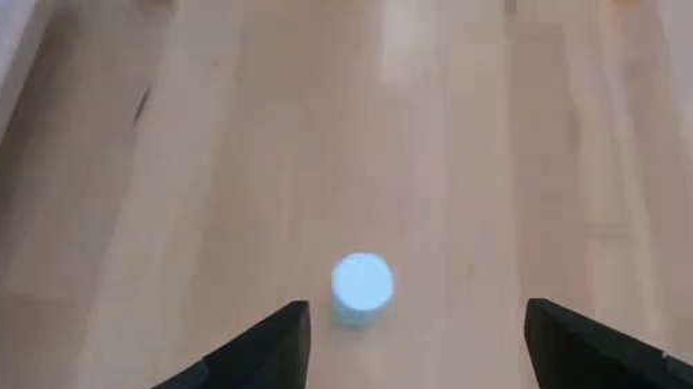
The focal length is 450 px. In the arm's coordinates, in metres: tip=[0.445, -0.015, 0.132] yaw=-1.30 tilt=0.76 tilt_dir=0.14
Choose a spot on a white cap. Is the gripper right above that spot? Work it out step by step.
White cap: pixel (363, 283)
Going straight down, the gripper lands at: (373, 381)
Error right in the picture ~ -0.011 m
Error up in the picture ~ 0.035 m
Picture right, in the arm's axes = (cos(yaw), sin(yaw)) = (cos(-1.30), sin(-1.30)) = (0.267, -0.964)
Picture up, in the arm's axes = (-sin(yaw), cos(yaw)) = (0.964, 0.267)
Move = error right * picture right + error up * picture up = -0.011 * (0.267, -0.964) + 0.035 * (0.964, 0.267) = (0.031, 0.020) m
New position = tip + move = (0.445, -0.015) + (0.031, 0.020) = (0.476, 0.005) m
Distance to move = sqrt(0.031**2 + 0.020**2) = 0.037 m
Lined up (within 0.02 m)? 0.037 >= 0.02, so no
